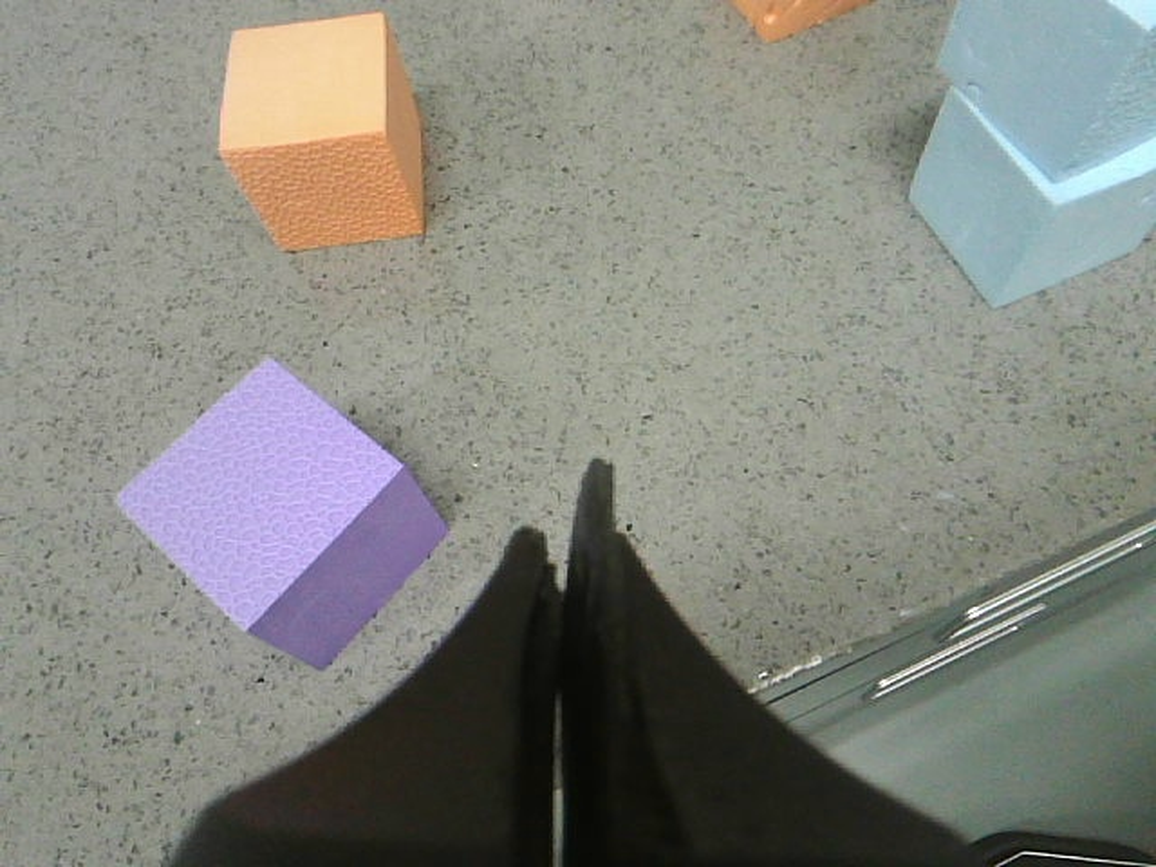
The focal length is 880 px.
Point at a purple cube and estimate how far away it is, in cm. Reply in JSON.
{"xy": [279, 506], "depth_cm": 24.8}
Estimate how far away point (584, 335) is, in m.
0.335
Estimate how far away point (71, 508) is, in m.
0.319
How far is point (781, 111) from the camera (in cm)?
37.6
